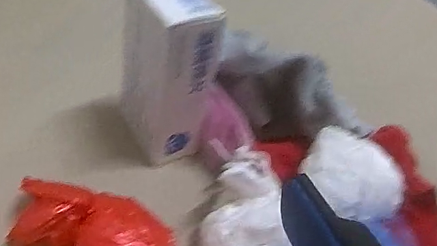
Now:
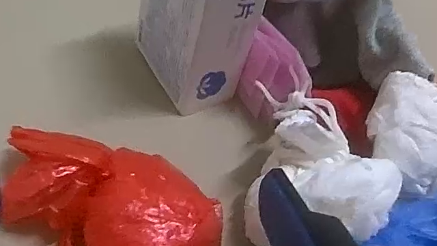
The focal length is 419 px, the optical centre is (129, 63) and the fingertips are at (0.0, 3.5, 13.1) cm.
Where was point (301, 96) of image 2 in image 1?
[244, 150]
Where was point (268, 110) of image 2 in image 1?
[220, 162]
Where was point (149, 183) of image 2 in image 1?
[122, 216]
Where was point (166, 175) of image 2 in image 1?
[135, 210]
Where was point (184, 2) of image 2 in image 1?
[149, 83]
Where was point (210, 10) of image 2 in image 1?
[168, 89]
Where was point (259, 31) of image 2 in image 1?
[211, 100]
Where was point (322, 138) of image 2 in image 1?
[254, 183]
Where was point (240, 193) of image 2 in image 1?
[197, 226]
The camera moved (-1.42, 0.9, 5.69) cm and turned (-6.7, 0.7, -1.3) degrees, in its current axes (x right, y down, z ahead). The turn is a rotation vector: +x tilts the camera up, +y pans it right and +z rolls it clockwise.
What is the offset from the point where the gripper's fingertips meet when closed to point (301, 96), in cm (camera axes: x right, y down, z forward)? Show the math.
In image 1: (244, 150)
Lens distortion: too large to triangulate
Depth ≈ 16.7 cm
Right of the camera ≈ 7.3 cm
Down from the camera ≈ 1.4 cm
Offset = (right, down, depth) - fingertips = (7.3, 1.4, 16.7) - (0.0, 3.5, 13.1) = (7.3, -2.1, 3.6) cm
Between the fingers? no
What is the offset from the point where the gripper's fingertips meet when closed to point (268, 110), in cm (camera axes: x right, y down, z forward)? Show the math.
In image 1: (220, 162)
Lens distortion: small
With the camera's turn undone = (220, 162) rotated by (6.7, -0.7, 1.3) degrees = (211, 113)
Disparity in x = 211 - 268 = -57 px
Pixels from centre = 211 - 129 = 82 px
Depth = (focal length * move right - pixels from centre * move ahead) / disparity = (419 * (-1.42) - 82 * 5.69) / (-57) = (-594.98 - 466.58) / (-57) = -1061.56 / (-57) = 18.6 cm
Right of the camera ≈ 6.4 cm
Down from the camera ≈ 2.1 cm
Offset = (right, down, depth) - fingertips = (6.4, 2.1, 18.6) - (0.0, 3.5, 13.1) = (6.4, -1.4, 5.5) cm
Between the fingers? no
